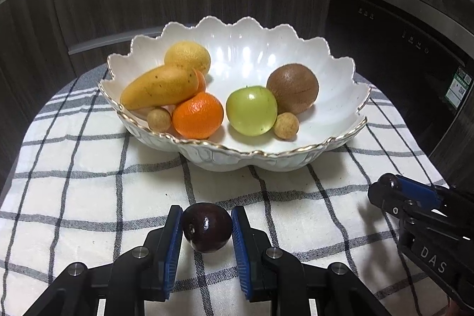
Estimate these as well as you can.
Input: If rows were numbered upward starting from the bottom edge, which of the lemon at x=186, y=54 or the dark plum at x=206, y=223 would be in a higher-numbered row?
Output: the lemon
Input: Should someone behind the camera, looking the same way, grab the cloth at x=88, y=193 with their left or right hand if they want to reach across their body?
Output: right
